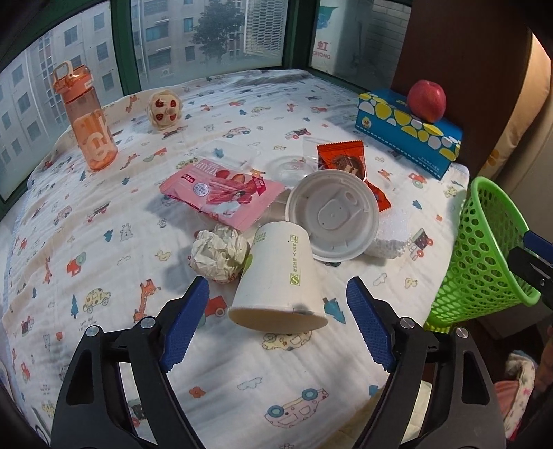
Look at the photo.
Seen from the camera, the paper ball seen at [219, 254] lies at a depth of 6.4 inches.
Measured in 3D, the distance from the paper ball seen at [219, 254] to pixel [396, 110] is 15.2 inches.
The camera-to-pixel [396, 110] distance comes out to 12.3 inches.
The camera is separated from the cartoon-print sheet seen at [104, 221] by 9.1 inches.
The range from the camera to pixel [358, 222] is 8.1 inches.
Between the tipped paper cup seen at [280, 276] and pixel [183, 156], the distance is 10.9 inches.
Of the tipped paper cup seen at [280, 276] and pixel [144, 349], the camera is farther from the tipped paper cup seen at [280, 276].
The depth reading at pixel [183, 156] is 12.6 inches.
